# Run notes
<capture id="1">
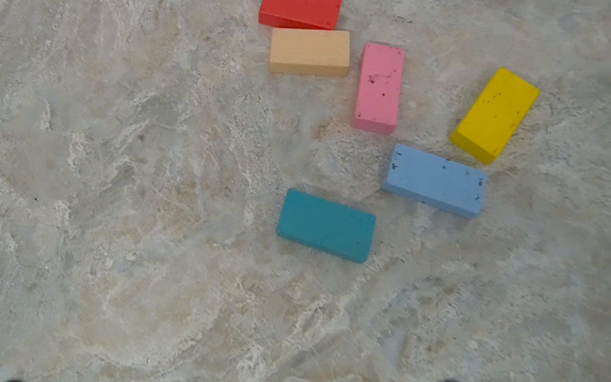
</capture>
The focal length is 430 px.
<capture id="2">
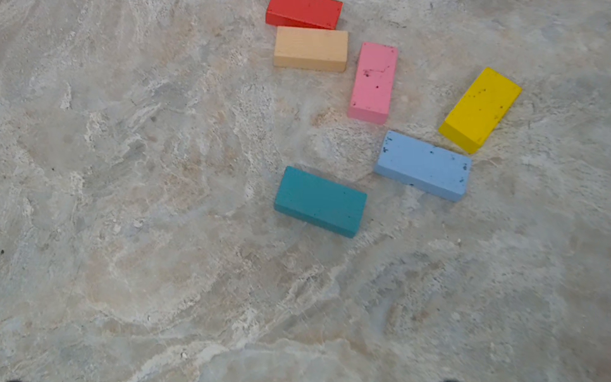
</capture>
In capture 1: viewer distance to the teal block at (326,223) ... 11.4 inches.
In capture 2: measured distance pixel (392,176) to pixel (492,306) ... 4.0 inches.
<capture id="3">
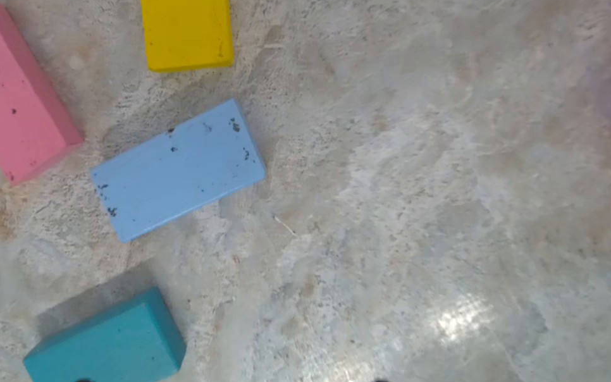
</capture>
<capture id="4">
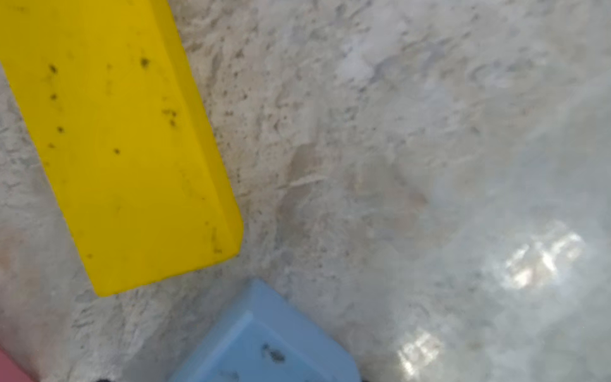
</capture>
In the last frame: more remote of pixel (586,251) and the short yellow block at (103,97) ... Pixel (586,251).
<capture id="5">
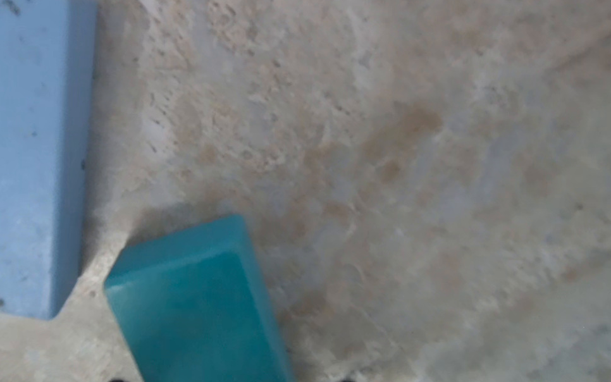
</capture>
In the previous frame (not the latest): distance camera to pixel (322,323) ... 3.9 inches.
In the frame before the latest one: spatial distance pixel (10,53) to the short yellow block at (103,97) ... 0.7 inches.
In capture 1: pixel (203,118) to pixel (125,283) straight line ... 4.9 inches.
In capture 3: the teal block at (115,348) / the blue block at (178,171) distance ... 2.8 inches.
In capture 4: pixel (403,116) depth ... 3.4 inches.
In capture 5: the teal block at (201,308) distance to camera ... 3.2 inches.
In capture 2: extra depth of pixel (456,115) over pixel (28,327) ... 2.7 inches.
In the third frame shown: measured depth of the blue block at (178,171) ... 5.9 inches.
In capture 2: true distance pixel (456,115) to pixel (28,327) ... 13.4 inches.
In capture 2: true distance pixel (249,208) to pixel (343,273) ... 3.1 inches.
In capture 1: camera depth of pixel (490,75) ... 13.6 inches.
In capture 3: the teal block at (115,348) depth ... 6.3 inches.
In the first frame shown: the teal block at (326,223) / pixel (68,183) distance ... 7.4 inches.
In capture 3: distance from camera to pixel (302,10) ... 6.2 inches.
